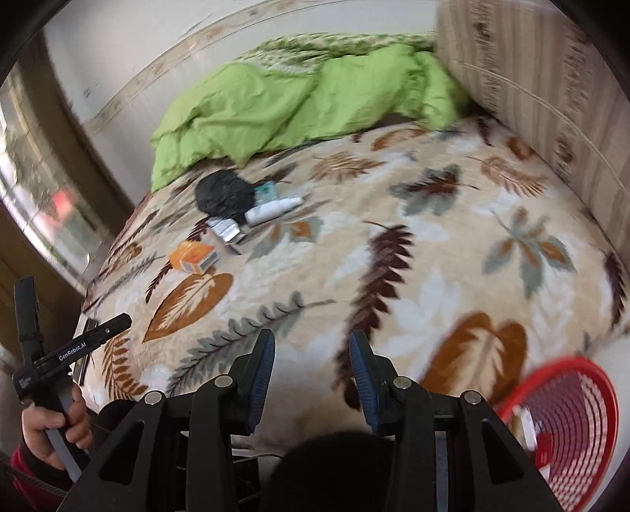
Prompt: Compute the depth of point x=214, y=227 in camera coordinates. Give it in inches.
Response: around 15.4 inches

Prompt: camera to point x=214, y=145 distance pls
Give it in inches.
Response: around 22.9 inches

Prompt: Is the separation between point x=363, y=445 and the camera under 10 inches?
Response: yes

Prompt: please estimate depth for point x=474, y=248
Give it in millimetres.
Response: around 240 millimetres

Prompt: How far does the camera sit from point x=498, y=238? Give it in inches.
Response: around 9.3 inches

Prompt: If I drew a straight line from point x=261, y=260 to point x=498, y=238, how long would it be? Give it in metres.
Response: around 0.328 metres

